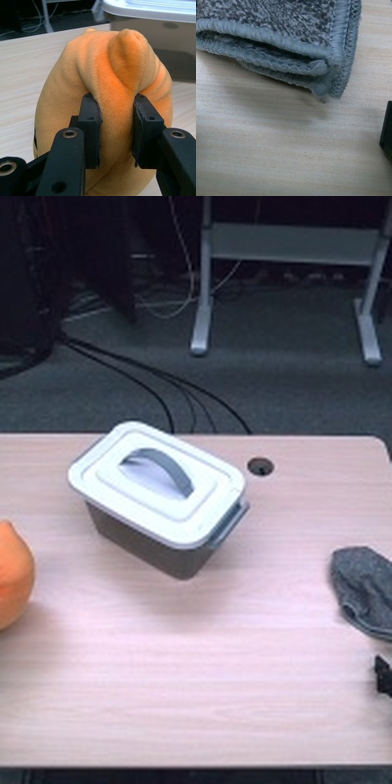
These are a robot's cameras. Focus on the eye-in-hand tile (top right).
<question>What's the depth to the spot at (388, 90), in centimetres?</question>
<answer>The camera is 12.4 centimetres from the spot at (388, 90).</answer>
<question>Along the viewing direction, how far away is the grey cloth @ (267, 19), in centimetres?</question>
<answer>It's roughly 8.4 centimetres from the lens.</answer>
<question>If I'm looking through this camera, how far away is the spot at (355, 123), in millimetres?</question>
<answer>Roughly 111 millimetres from the viewpoint.</answer>
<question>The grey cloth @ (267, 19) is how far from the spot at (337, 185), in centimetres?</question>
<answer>My estimate is 7.5 centimetres.</answer>
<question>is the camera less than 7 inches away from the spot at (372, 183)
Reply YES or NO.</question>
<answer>YES</answer>
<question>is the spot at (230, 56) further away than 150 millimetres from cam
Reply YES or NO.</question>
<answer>NO</answer>
